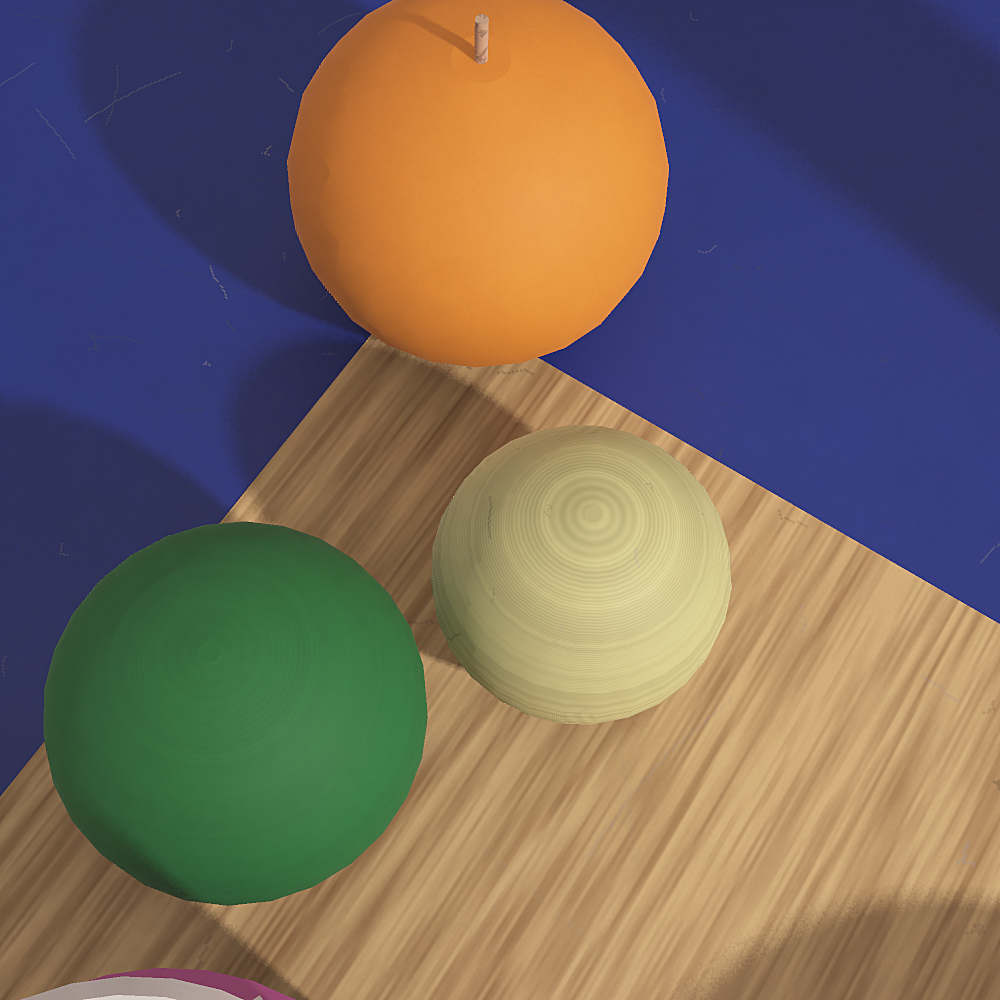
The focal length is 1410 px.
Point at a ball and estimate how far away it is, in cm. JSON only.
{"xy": [235, 713], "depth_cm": 21.8}
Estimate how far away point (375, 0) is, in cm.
36.1
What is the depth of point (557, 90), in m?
0.262
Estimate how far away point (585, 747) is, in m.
0.283
